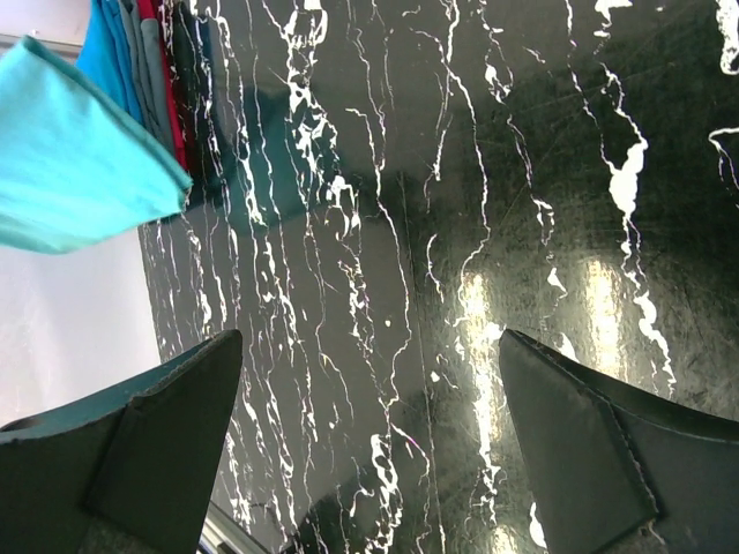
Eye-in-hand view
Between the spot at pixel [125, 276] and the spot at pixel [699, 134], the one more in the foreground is the spot at pixel [699, 134].
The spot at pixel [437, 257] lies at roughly 26.5 centimeters from the camera.
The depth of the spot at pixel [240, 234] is 44.8 centimeters.
